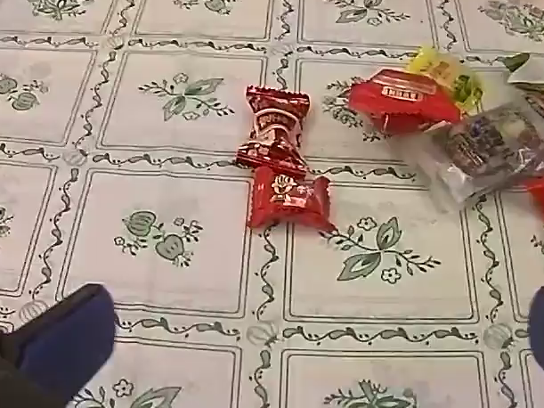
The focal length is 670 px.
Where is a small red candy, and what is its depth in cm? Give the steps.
Pixel: (280, 196)
Edges: (251, 196), (329, 200)
Size in pixels = sqrt((329 - 251)^2 + (200 - 196)^2) = 78 px
Real size ≈ 3.6 cm
Depth = focal length * real size / size in pixels = 670 * 3.6 / 78 = 30.9 cm
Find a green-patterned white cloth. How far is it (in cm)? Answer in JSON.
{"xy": [37, 124], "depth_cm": 33.2}
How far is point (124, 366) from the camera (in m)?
0.251
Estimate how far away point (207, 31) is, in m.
0.387
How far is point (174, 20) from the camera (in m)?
0.394
